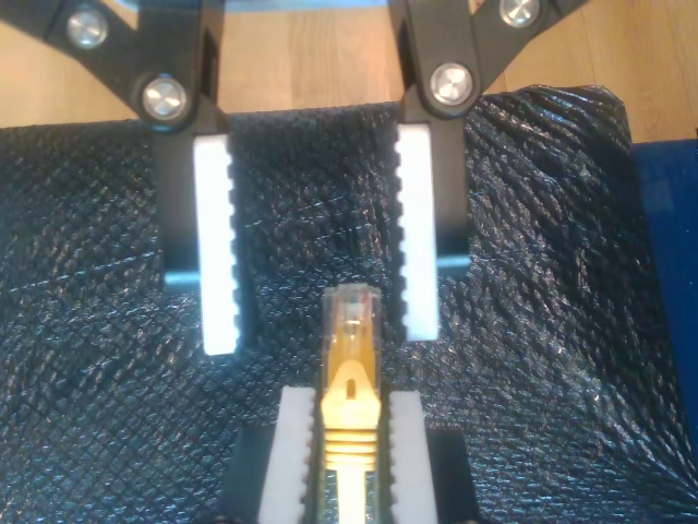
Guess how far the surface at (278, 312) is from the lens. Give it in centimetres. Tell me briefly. I'd say 44.8 centimeters.
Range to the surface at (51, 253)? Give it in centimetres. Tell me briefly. 45.2 centimeters.
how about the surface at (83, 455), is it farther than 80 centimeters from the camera nope
